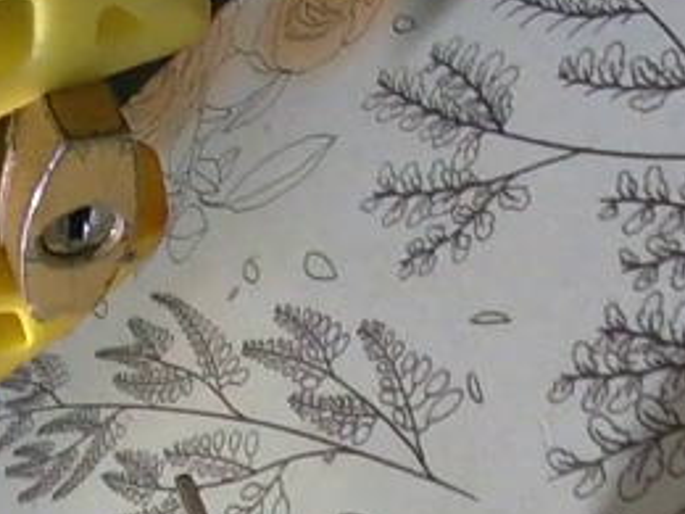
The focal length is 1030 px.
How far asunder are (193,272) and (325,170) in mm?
26

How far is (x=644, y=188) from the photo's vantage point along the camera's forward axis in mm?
110

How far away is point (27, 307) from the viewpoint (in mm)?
121

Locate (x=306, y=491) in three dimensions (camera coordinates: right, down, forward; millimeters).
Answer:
(-4, 28, 121)

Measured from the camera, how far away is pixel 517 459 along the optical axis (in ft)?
0.344

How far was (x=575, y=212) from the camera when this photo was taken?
0.373ft

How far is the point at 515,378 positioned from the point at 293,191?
5.0 centimetres

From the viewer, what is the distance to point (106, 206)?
111mm

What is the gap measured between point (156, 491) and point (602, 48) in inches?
3.16

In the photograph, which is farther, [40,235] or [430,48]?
[430,48]

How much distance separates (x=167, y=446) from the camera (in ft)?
0.462

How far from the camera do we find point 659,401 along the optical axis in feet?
0.322

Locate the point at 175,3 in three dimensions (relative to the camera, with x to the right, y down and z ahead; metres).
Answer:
(-0.017, -0.025, 0.104)

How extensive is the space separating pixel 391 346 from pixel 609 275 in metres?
0.028

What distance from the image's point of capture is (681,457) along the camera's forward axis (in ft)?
0.310

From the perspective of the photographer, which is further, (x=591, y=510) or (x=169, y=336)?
(x=169, y=336)

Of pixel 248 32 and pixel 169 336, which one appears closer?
pixel 169 336
